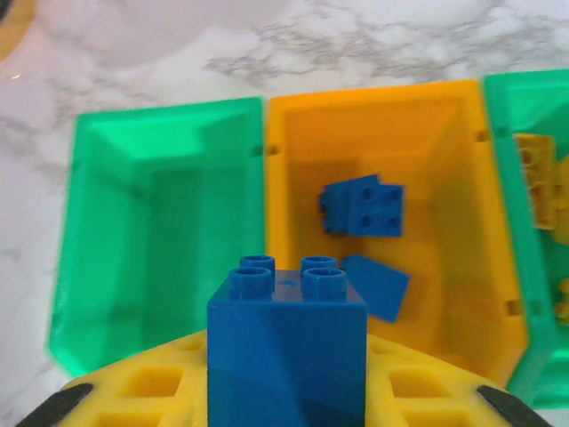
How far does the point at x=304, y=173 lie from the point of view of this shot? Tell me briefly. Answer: About 269 mm.
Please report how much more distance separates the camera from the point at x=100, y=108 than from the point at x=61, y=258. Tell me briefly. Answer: The point at x=100, y=108 is farther by 112 mm.
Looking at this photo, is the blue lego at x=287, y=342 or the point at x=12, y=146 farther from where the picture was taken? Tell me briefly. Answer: It would be the point at x=12, y=146.
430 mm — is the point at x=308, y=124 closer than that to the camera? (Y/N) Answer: Y
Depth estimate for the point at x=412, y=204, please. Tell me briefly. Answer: It's about 254 mm away.
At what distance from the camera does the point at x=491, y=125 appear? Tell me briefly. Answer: That's 184 mm.
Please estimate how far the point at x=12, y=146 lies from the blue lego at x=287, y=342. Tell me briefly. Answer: Just about 358 mm.
